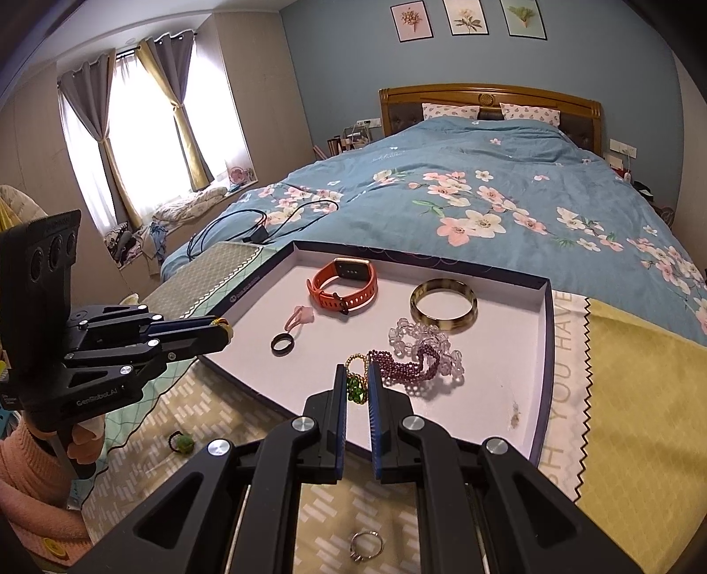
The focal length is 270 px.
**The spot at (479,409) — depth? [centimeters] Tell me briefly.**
The camera is separated from the spot at (479,409) by 16.1 cm.

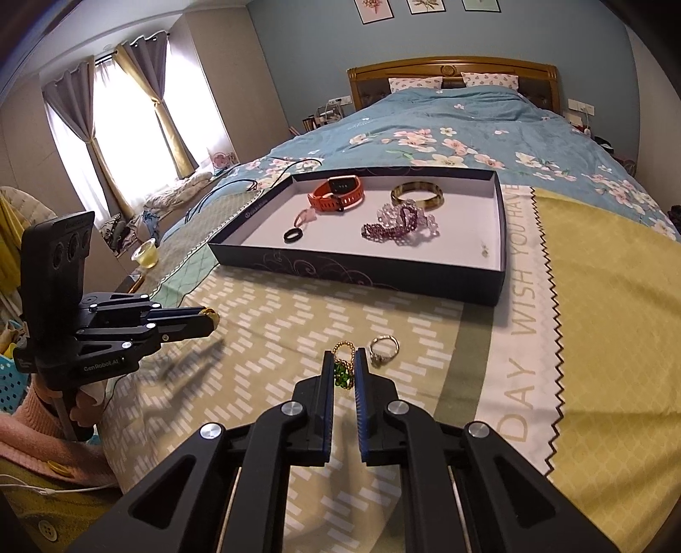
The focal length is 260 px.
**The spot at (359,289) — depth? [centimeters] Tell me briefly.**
The camera is separated from the spot at (359,289) by 20.5 cm.

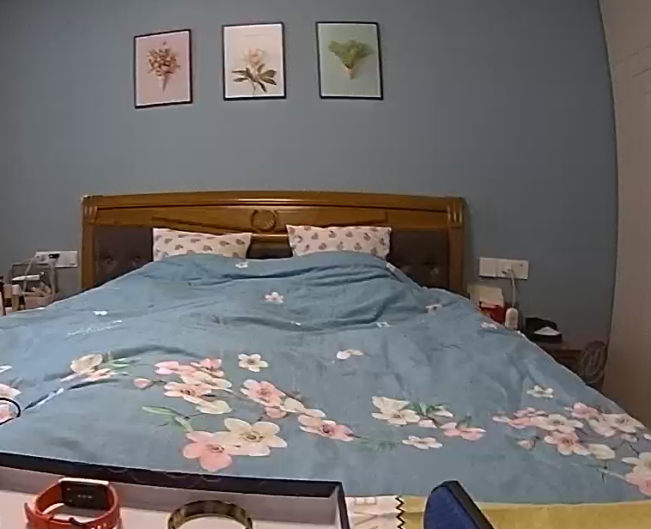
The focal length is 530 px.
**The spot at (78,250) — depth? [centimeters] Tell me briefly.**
The camera is separated from the spot at (78,250) by 246.2 cm.

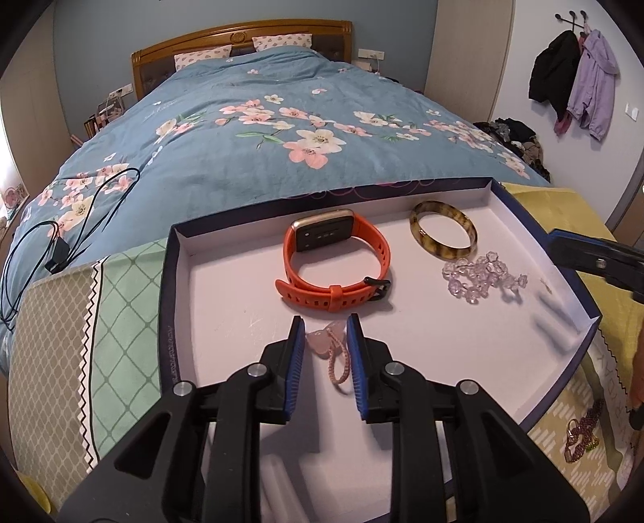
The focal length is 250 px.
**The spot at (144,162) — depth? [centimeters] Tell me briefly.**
The camera is separated from the spot at (144,162) by 43.1 cm.

